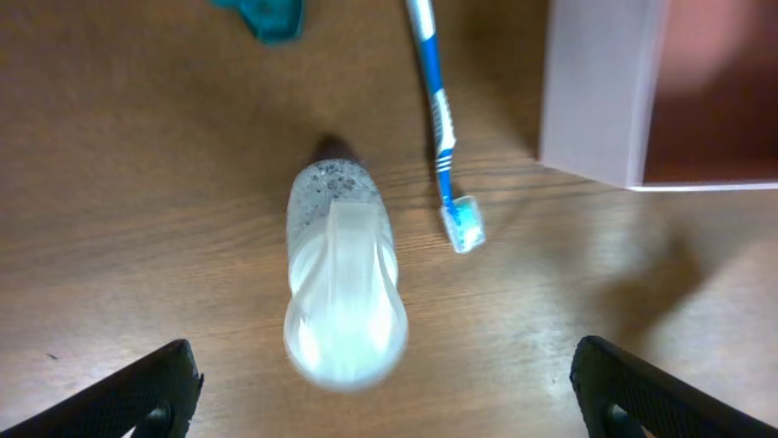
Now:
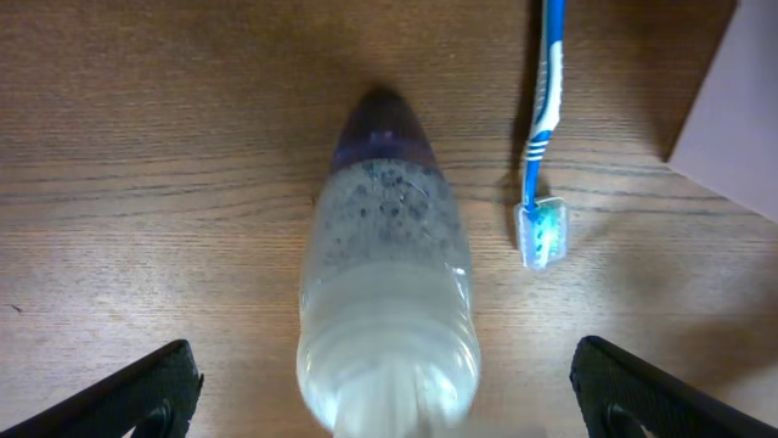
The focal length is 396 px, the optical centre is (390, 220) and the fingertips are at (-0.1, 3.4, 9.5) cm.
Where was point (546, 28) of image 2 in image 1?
[428, 83]
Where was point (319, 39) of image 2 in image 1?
[282, 111]
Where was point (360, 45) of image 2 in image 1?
[311, 111]
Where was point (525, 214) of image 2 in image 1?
[447, 212]
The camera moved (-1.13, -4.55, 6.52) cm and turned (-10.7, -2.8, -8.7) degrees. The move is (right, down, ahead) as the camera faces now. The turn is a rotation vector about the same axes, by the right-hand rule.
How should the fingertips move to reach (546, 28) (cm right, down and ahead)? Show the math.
In image 1: (428, 83)
Lens distortion: small
Without the rotation = (428, 83) rotated by (10.7, 2.8, 8.7) degrees = (480, 2)
Disparity in x = 480 − 546 = -66 px
Pixels from centre = 480 − 390 = 90 px
Depth = (focal length × move right − pixels from centre × move ahead) / disparity = (396 × (-1.13) − 90 × 6.52) / (-66) = (-447.48 − 586.8) / (-66) = -1034.28 / (-66) = 15.7 cm
Right of the camera = (x − centre x) × depth / focal length = (546 − 390) × 15.7 / 396 = 6.2 cm
Down from the camera = (y − centre y) × depth / focal length = (28 − 220) × 15.7 / 396 = -7.6 cm
Offset = (right, down, depth) − fingertips = (6.2, -7.6, 15.7) − (-0.1, 3.4, 9.5) = (6.3, -11.0, 6.2) cm
If I closed now, would that point be between the fingertips? no
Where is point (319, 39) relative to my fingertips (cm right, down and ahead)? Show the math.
In image 1: (282, 111)
Lens distortion: small
Without the rotation = (282, 111) rotated by (10.7, 2.8, 8.7) degrees = (320, 13)
Disparity in y = 13 − 39 = -26 px
Pixels from centre = 13 − 220 = -207 px
Depth = (focal length × move down − pixels from centre × move ahead) / disparity = (396 × (-4.55) − (-207) × 6.52) / (-26) = (-1801.8 − (-1349.64)) / (-26) = -452.16 / (-26) = 17.4 cm
Right of the camera = (x − centre x) × depth / focal length = (319 − 390) × 17.4 / 396 = -3.1 cm
Down from the camera = (y − centre y) × depth / focal length = (39 − 220) × 17.4 / 396 = -8.0 cm
Offset = (right, down, depth) − fingertips = (-3.1, -8.0, 17.4) − (-0.1, 3.4, 9.5) = (-3.0, -11.4, 7.9) cm
If I closed now, would that point be between the fingertips? no
